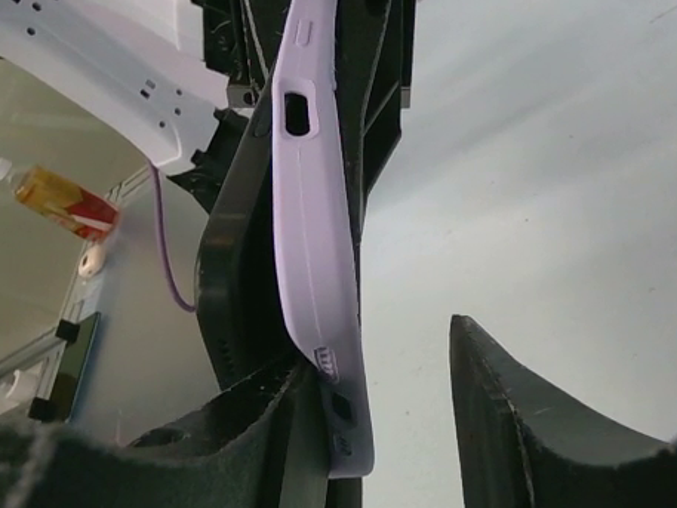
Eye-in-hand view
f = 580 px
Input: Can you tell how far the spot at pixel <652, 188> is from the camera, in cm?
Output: In camera coordinates, the spot at pixel <652, 188> has a depth of 37 centimeters.
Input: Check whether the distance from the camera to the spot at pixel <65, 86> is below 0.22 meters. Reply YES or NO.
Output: NO.
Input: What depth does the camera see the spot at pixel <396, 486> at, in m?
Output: The spot at pixel <396, 486> appears at a camera distance of 0.40 meters.
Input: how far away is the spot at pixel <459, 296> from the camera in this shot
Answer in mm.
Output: The distance from the camera to the spot at pixel <459, 296> is 445 millimeters.
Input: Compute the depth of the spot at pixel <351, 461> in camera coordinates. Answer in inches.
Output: From where the picture was taken, the spot at pixel <351, 461> is about 5 inches away.
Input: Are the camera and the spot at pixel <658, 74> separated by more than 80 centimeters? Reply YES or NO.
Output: NO.
